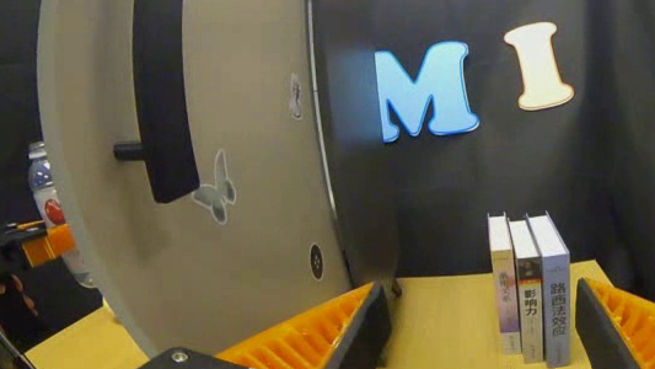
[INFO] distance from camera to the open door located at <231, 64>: 12 inches
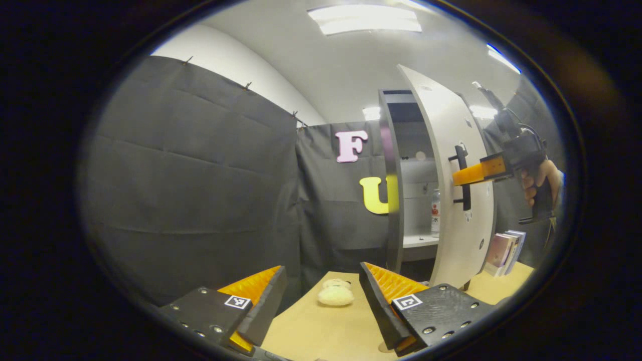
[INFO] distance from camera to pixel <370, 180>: 55 inches
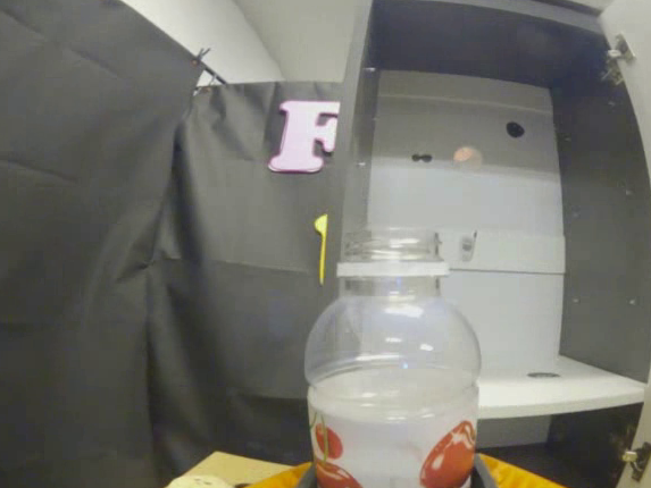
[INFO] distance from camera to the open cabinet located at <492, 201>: 26 inches
